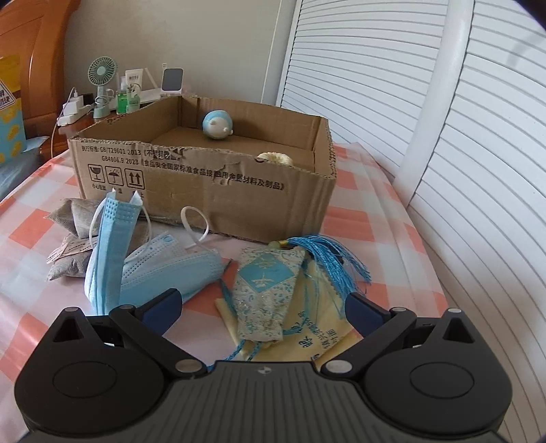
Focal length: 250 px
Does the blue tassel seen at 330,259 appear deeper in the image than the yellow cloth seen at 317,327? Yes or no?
Yes.
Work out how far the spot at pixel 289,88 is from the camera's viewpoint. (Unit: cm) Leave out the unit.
84.6
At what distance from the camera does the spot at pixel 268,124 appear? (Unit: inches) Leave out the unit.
15.3
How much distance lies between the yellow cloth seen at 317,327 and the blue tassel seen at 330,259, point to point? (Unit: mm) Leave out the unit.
53
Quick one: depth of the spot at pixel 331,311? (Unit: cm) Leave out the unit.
16.9
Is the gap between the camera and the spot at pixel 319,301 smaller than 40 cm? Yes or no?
Yes.
